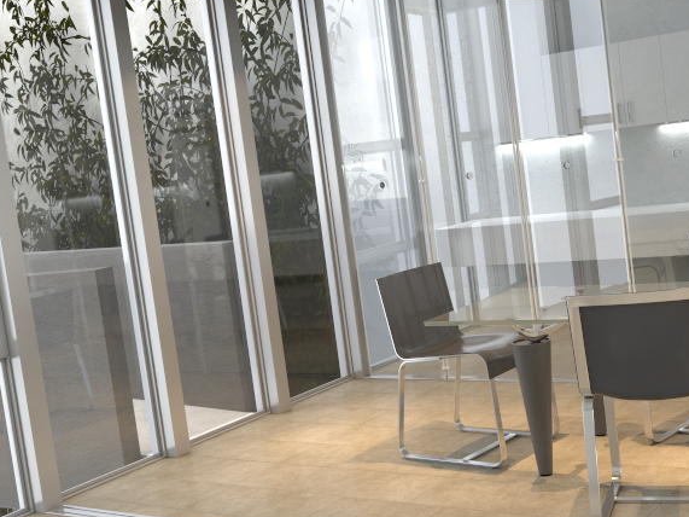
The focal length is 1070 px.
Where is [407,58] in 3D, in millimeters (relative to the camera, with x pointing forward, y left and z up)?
(6850, -403, 1280)

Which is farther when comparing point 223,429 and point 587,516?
point 223,429

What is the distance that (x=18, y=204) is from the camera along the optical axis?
5.38m

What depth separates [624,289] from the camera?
16.9ft

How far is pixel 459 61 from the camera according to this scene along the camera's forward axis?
21.9ft

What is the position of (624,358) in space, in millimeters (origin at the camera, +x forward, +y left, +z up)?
(3962, -1040, -370)

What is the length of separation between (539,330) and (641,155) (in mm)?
1779

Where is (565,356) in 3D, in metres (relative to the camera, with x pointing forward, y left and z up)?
(6.56, -1.36, -0.60)

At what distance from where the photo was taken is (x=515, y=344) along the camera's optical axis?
15.6ft

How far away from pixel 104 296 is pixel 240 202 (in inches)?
47.7

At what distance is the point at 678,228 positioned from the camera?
600cm

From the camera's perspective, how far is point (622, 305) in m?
3.90

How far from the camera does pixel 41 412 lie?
529cm

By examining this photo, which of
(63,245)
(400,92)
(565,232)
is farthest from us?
(400,92)

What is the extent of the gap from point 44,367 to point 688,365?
319cm

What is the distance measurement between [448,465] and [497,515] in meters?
0.78

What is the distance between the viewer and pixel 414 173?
22.8ft

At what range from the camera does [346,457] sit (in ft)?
18.3

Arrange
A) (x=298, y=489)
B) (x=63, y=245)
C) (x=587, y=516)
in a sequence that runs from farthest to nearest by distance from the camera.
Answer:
(x=63, y=245), (x=298, y=489), (x=587, y=516)

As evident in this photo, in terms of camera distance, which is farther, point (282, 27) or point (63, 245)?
point (282, 27)

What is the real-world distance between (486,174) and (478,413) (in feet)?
5.02

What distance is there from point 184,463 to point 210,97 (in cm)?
220

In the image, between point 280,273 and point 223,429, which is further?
point 280,273
